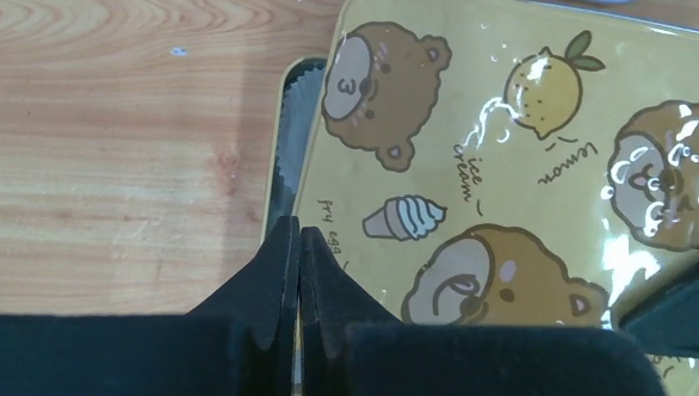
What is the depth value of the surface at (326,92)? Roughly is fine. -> 24 centimetres, roughly.
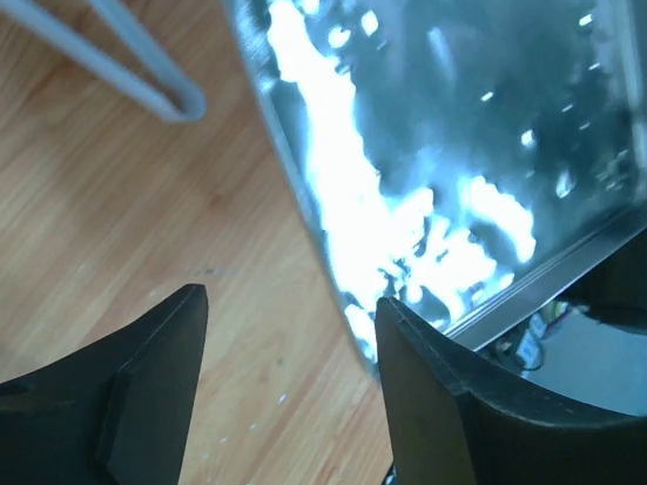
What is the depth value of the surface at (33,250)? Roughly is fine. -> 23 centimetres, roughly.
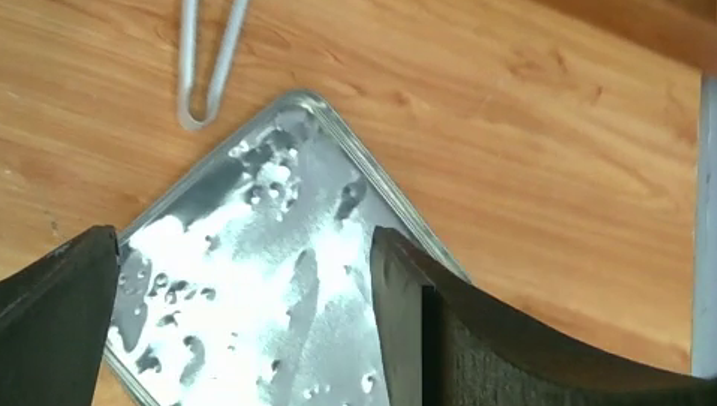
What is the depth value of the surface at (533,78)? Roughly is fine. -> 47 centimetres, roughly.
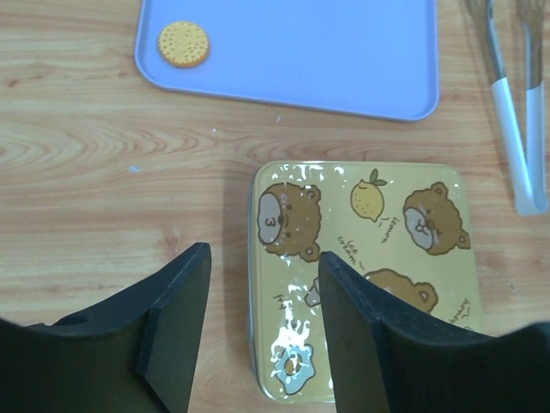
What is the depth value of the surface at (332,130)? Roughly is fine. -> 38 centimetres, roughly.
